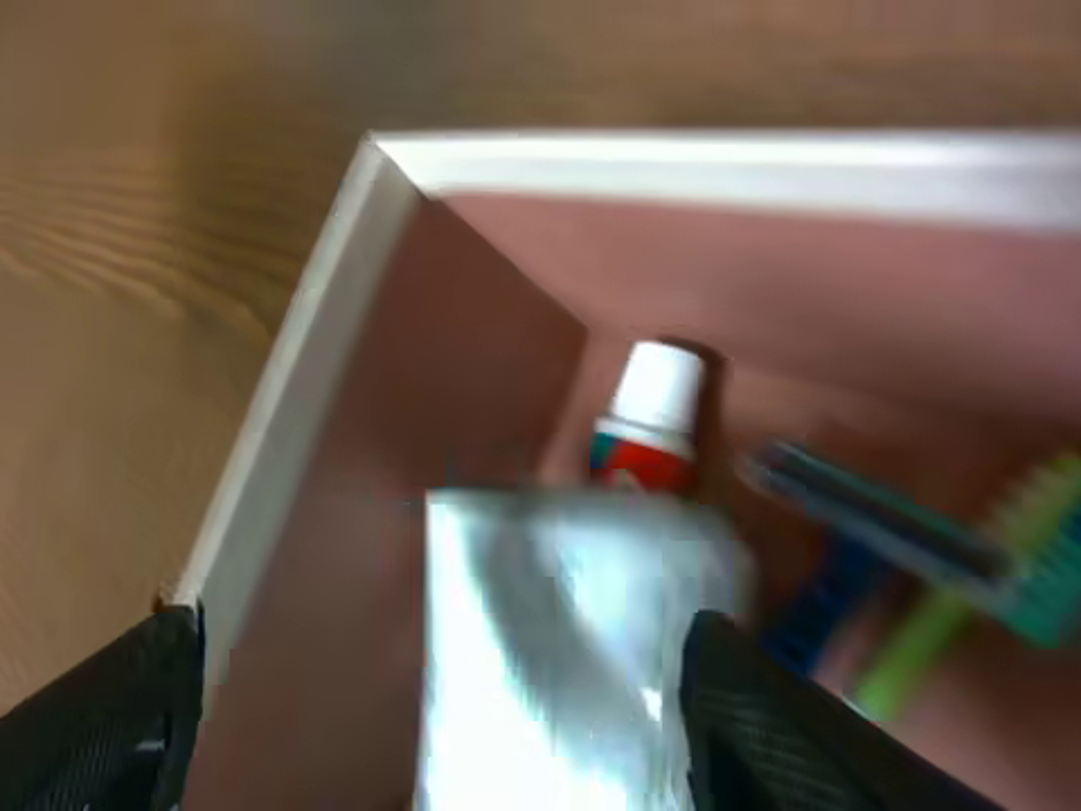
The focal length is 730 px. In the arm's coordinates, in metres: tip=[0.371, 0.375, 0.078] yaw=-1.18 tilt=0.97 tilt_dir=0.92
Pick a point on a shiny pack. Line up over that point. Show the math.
Shiny pack: at (573, 620)
Spot straight below the gripper: (604, 674)
Gap right in the picture ≈ -0.004 m
Gap up in the picture ≈ 0.009 m
Picture right, in the arm's axes = (cos(yaw), sin(yaw)) = (cos(-1.18), sin(-1.18)) = (0.381, -0.925)
Picture up, in the arm's axes = (-sin(yaw), cos(yaw)) = (0.925, 0.381)
Move = gap right * picture right + gap up * picture up = -0.004 * (0.381, -0.925) + 0.009 * (0.925, 0.381) = (0.007, 0.007) m
Goal = tip + move = (0.371, 0.375) + (0.007, 0.007) = (0.378, 0.382) m
Length of the move = sqrt(0.007^2 + 0.007^2) = 0.010 m
Lined up already (within 0.02 m)? 0.010 < 0.02, so yes
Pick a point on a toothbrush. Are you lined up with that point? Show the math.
Toothbrush: at (989, 541)
Spot straight below the gripper: (604, 674)
Gap right in the picture ≈ 0.063 m
Gap up in the picture ≈ 0.023 m
Picture right, in the arm's axes = (cos(yaw), sin(yaw)) = (cos(-1.18), sin(-1.18)) = (0.381, -0.925)
Picture up, in the arm's axes = (-sin(yaw), cos(yaw)) = (0.925, 0.381)
Move = gap right * picture right + gap up * picture up = 0.063 * (0.381, -0.925) + 0.023 * (0.925, 0.381) = (0.045, -0.050) m
Goal = tip + move = (0.371, 0.375) + (0.045, -0.050) = (0.416, 0.325) m
Length of the move = sqrt(0.045^2 + (-0.050)^2) = 0.067 m
Lined up (within 0.02 m)? 0.067 >= 0.02, so no
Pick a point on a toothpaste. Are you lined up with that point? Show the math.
Toothpaste: at (649, 417)
Spot straight below the gripper: (604, 674)
Gap right in the picture ≈ 0.009 m
Gap up in the picture ≈ 0.051 m
Picture right, in the arm's axes = (cos(yaw), sin(yaw)) = (cos(-1.18), sin(-1.18)) = (0.381, -0.925)
Picture up, in the arm's axes = (-sin(yaw), cos(yaw)) = (0.925, 0.381)
Move = gap right * picture right + gap up * picture up = 0.009 * (0.381, -0.925) + 0.051 * (0.925, 0.381) = (0.051, 0.011) m
Goal = tip + move = (0.371, 0.375) + (0.051, 0.011) = (0.422, 0.386) m
Length of the move = sqrt(0.051^2 + 0.011^2) = 0.052 m
Lined up (within 0.02 m)? 0.052 >= 0.02, so no
